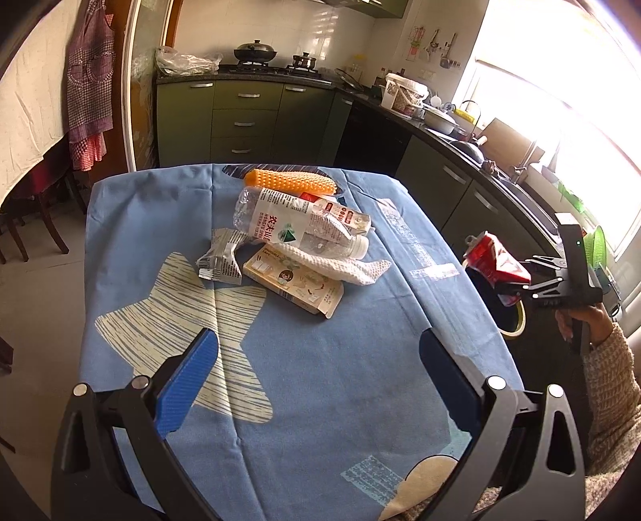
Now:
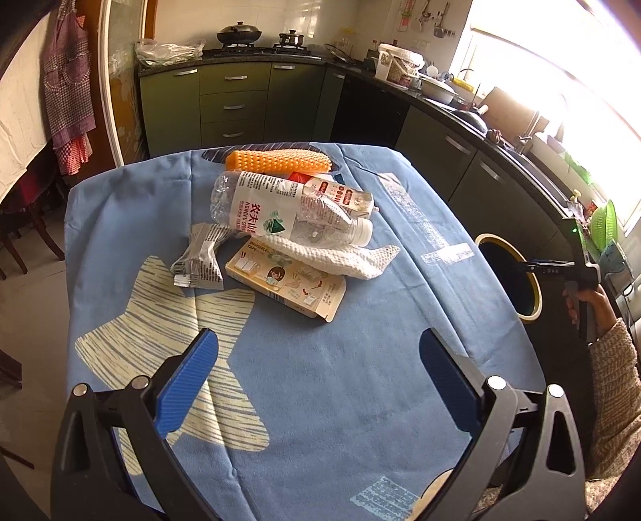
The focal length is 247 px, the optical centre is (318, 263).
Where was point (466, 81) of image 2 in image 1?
[467, 112]
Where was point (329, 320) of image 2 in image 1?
[329, 316]
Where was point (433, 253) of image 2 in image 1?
[421, 270]
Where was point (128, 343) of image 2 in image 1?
[150, 324]
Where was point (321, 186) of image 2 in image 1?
[326, 206]
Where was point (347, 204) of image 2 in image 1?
[348, 223]
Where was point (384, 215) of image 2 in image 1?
[380, 234]
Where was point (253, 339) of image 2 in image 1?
[264, 328]
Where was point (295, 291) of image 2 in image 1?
[301, 291]
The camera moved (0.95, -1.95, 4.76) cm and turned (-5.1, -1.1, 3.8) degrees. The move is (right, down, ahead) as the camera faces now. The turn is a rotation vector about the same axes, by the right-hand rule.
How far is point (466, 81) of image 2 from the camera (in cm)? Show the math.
In image 1: (467, 112)
Lens distortion: too large to triangulate
Estimated depth ≈ 99.6 cm
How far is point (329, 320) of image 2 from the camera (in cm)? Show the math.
In image 1: (329, 316)
Lens distortion: small
Without the rotation = (329, 316) rotated by (5.1, 1.1, -3.8) degrees = (336, 292)
Disparity in y = 292 - 320 = -28 px
Pixels from centre = 292 - 263 = 29 px
Depth = (focal length * move down - pixels from centre * move ahead) / disparity = (247 * (-1.95) - 29 * 4.76) / (-28) = (-481.65 - 138.04) / (-28) = -619.69 / (-28) = 22.1 cm
